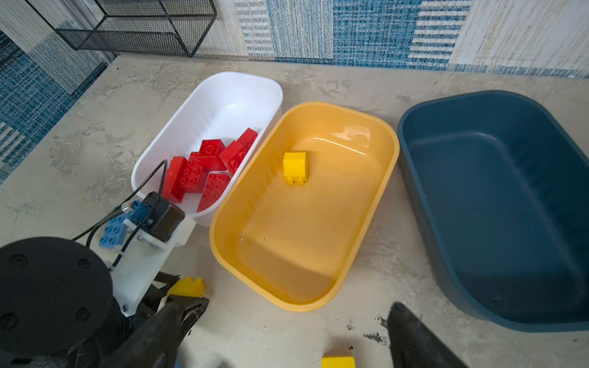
### Which would the camera see as farther away: point (514, 303) or the blue tub at (504, 214)?
Out of point (514, 303) and the blue tub at (504, 214), the one further from the camera is the blue tub at (504, 214).

### From where this photo was taken, how far away is point (288, 319)? No need to be exact.
The estimated depth of point (288, 319) from the camera is 0.28 m.

### Which is closer: the single brick at (295, 167), point (332, 60)?
In this photo, of the single brick at (295, 167) and point (332, 60), the one closer to the camera is the single brick at (295, 167).

### Between point (477, 163) and point (37, 326), which is at greater depth?
Between point (477, 163) and point (37, 326), the one lying at greater depth is point (477, 163).

### Please report the distance between the lens and point (351, 138). No need to be exact.
The camera is separated from point (351, 138) by 0.36 m.

### Find the depth of point (531, 244). No need to be exact.
Point (531, 244) has a depth from the camera of 0.28 m.

